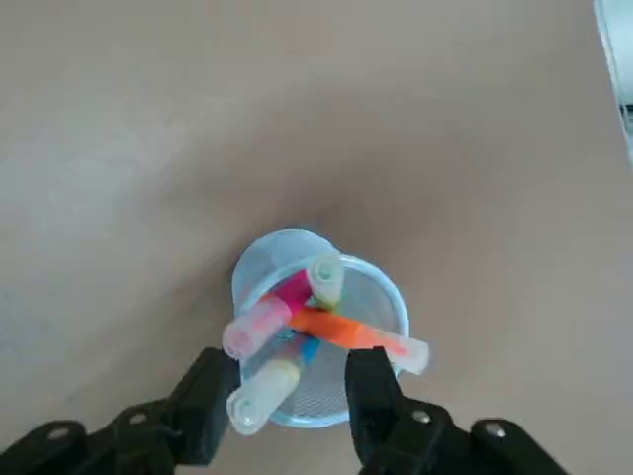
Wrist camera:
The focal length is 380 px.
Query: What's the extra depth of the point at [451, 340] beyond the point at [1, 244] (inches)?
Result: The extra depth of the point at [451, 340] over the point at [1, 244] is 3.8 inches.
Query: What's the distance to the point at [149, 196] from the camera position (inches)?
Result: Judging by eye, the point at [149, 196] is 9.4 inches from the camera.
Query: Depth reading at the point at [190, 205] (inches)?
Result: Judging by eye, the point at [190, 205] is 9.6 inches from the camera.
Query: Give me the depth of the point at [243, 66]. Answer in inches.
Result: The camera is separated from the point at [243, 66] by 9.3 inches.
